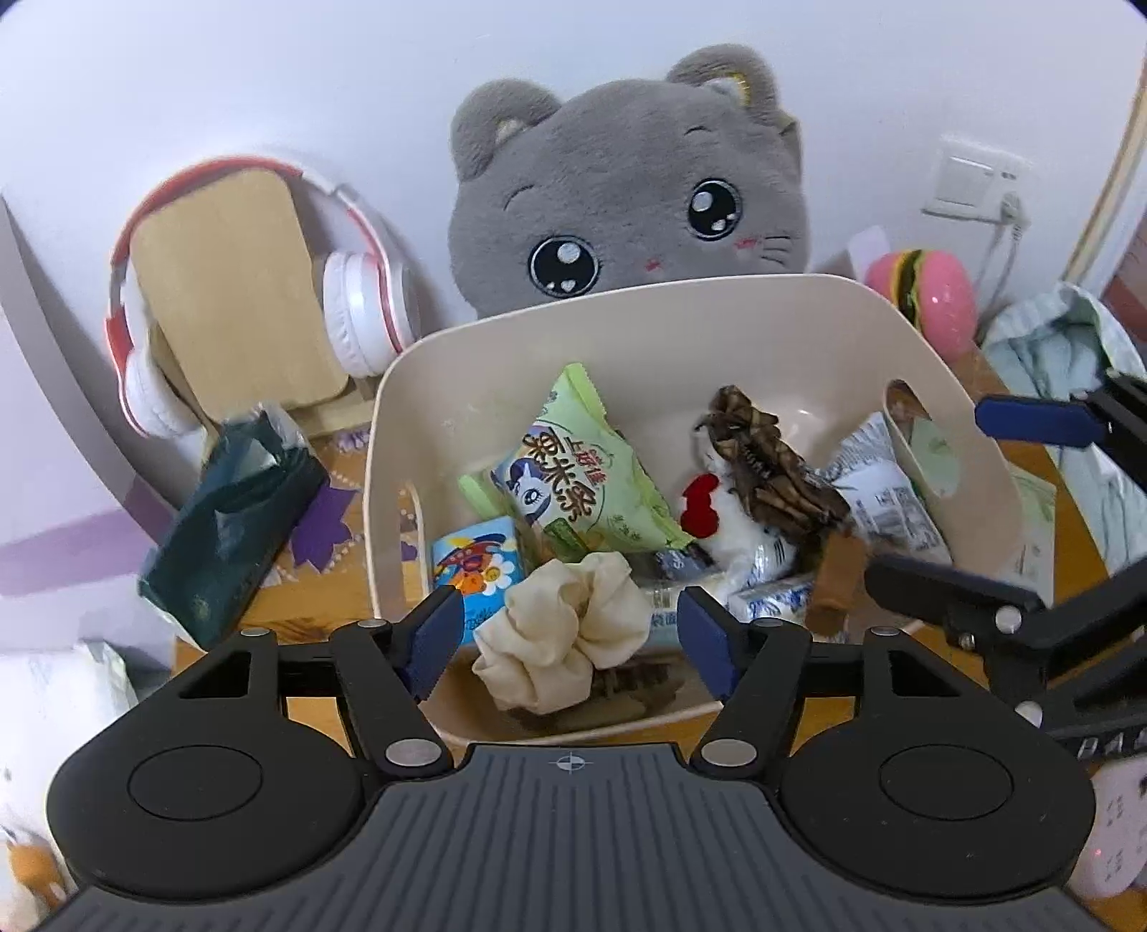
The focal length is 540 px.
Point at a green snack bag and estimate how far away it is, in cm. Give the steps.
Location: (579, 487)
Opposite edges: (522, 521), (633, 451)
Apparent size = sqrt((633 - 522)^2 + (521 - 451)^2) = 131 px
Actual size ≈ 6.7 cm
Depth = focal length * actual size / apparent size = 540 * 6.7 / 131 = 27.6 cm
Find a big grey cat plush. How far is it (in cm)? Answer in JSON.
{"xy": [635, 183], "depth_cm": 27.7}
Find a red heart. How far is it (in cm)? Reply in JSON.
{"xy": [699, 519], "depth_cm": 28.3}
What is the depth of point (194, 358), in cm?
30.7
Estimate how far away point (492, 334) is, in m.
0.27
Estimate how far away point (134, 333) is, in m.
0.28
